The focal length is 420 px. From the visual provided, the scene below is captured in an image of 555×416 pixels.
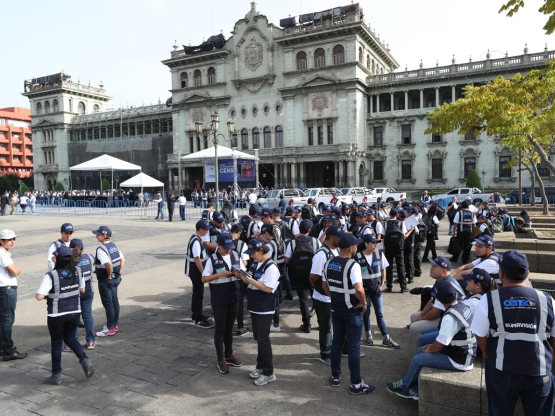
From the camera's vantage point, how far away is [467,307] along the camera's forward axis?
14.9ft

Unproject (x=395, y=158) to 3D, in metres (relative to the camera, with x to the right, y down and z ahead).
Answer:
(13.71, -5.72, 49.59)

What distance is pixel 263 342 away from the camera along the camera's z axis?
5.33 m

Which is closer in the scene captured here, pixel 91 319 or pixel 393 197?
pixel 91 319

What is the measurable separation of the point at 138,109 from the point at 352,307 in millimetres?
69033

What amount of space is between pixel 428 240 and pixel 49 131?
78563mm

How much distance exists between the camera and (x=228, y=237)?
5.68m

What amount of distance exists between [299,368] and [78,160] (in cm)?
7458

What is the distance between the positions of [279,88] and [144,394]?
160 feet

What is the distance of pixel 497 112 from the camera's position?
13.7m

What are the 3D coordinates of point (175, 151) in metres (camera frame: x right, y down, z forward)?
(-13.98, -7.76, 57.55)

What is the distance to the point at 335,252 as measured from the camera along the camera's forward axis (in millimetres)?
6385

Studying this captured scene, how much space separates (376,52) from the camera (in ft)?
176

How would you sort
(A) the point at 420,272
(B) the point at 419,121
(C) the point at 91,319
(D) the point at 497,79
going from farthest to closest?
(B) the point at 419,121 → (D) the point at 497,79 → (A) the point at 420,272 → (C) the point at 91,319

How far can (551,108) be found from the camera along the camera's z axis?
14137 millimetres

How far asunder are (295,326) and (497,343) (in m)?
4.26

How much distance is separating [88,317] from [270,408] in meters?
3.30

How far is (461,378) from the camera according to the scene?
4357 millimetres

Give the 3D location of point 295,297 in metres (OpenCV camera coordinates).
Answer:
(0.39, 1.95, 9.23)

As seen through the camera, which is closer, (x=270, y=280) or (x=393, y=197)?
(x=270, y=280)

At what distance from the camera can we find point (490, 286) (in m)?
4.56

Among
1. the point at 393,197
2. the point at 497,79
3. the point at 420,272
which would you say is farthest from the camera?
the point at 393,197

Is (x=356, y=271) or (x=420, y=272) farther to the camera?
(x=420, y=272)
